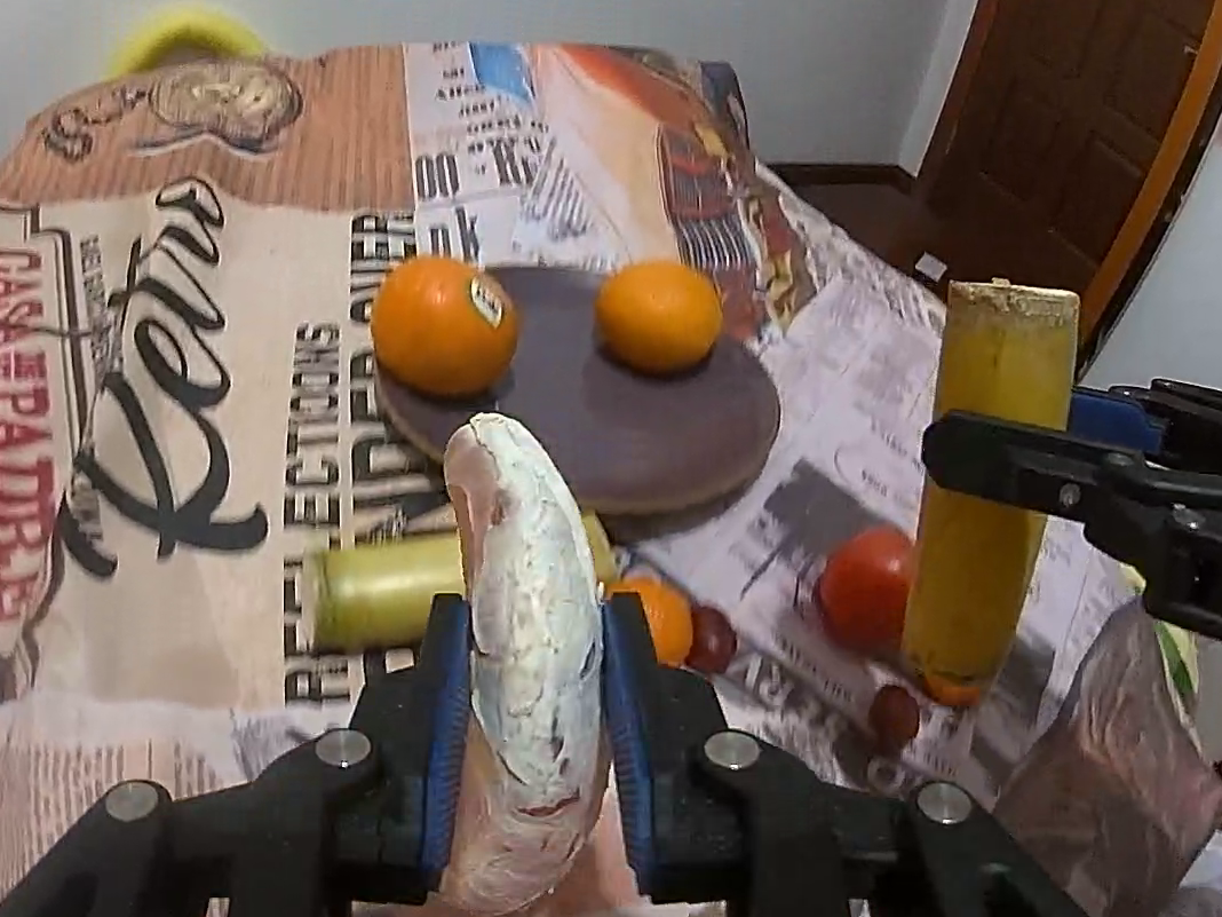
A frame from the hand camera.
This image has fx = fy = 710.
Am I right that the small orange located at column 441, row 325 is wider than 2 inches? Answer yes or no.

Yes

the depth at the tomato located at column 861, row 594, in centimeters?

Around 24.9 centimeters

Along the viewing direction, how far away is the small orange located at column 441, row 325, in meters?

Around 0.289 meters

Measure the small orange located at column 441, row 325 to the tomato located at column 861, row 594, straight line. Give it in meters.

Around 0.201 meters

